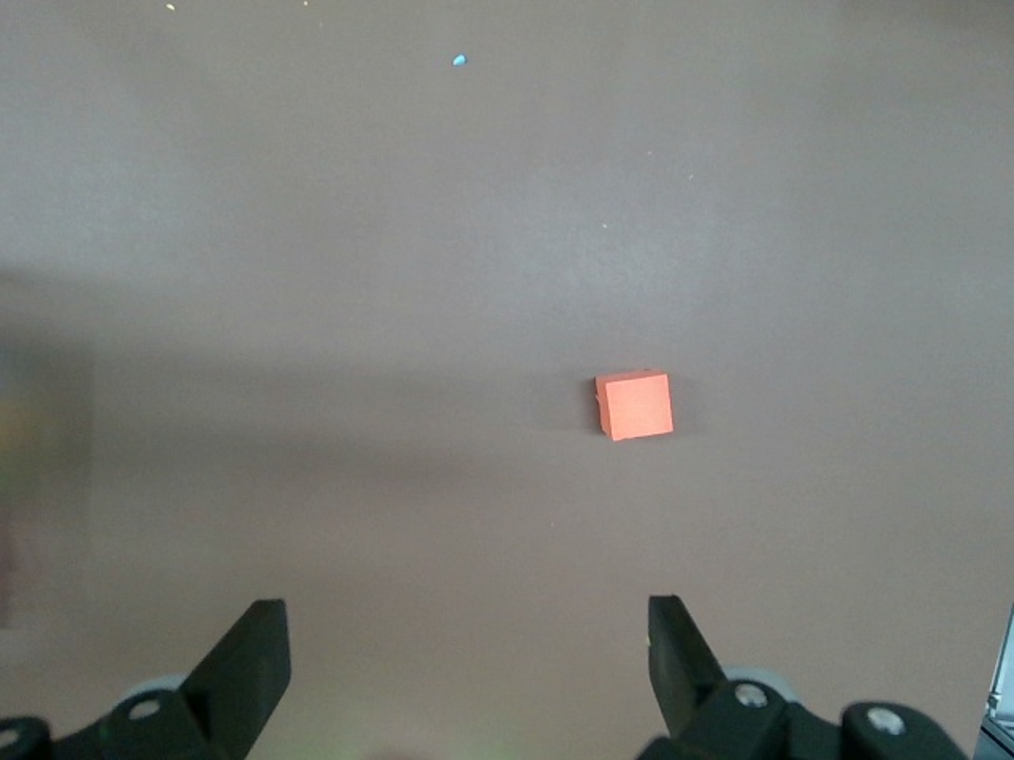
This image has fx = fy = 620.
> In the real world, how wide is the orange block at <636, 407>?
6.8cm
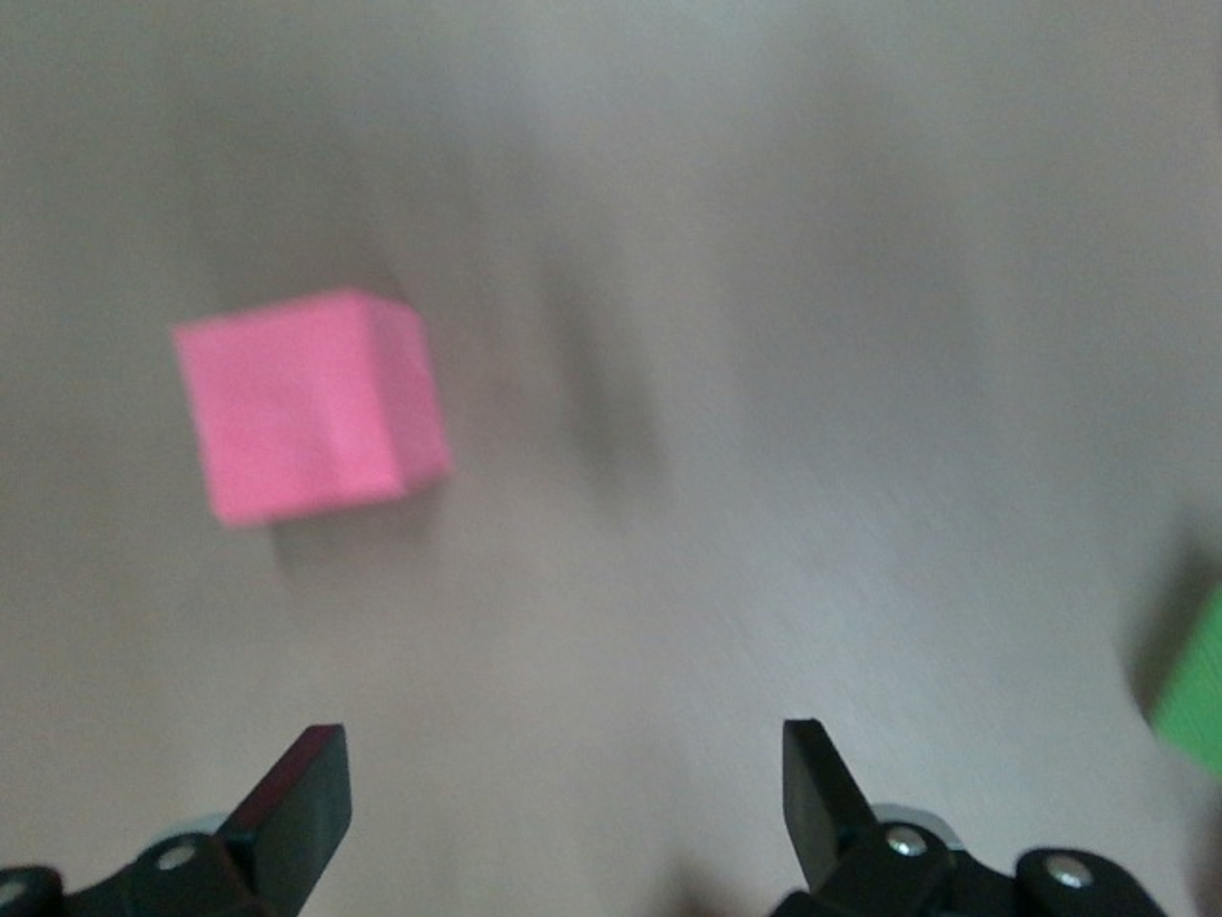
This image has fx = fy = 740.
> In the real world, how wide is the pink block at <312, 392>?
7.9cm
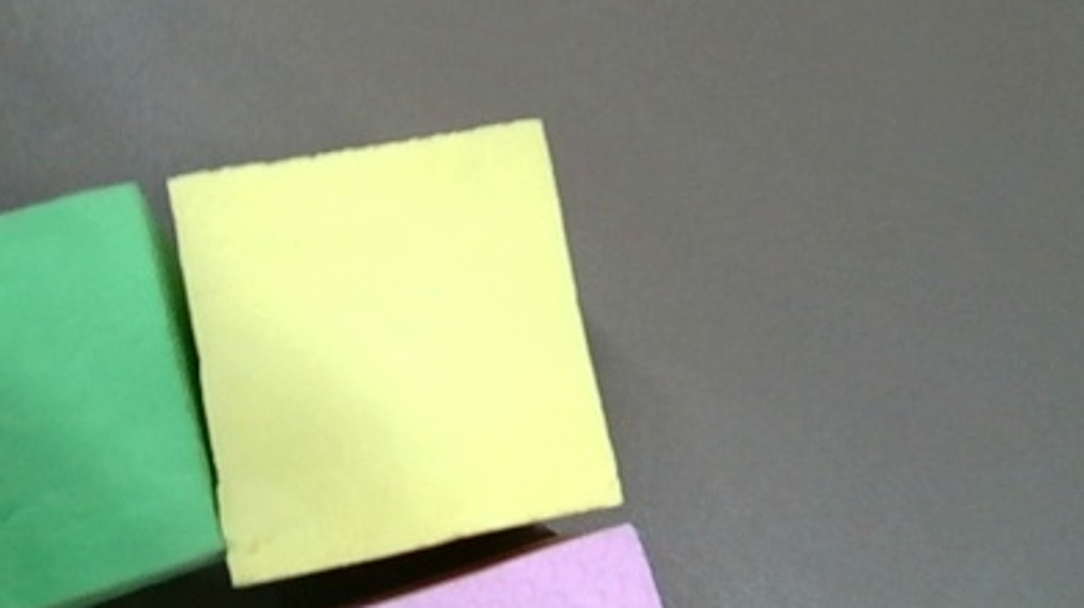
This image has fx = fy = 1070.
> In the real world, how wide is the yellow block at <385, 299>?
5.9cm
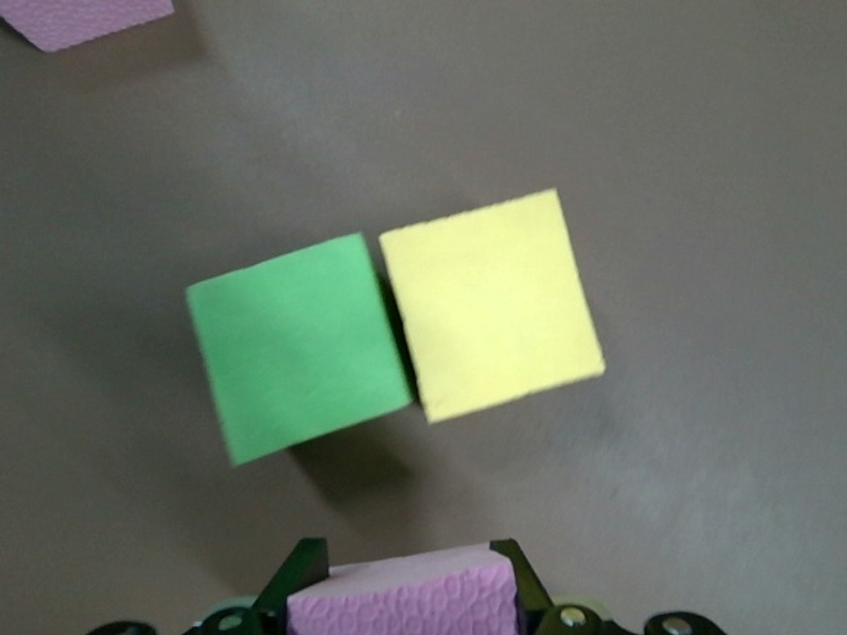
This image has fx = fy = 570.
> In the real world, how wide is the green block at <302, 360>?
6.0cm
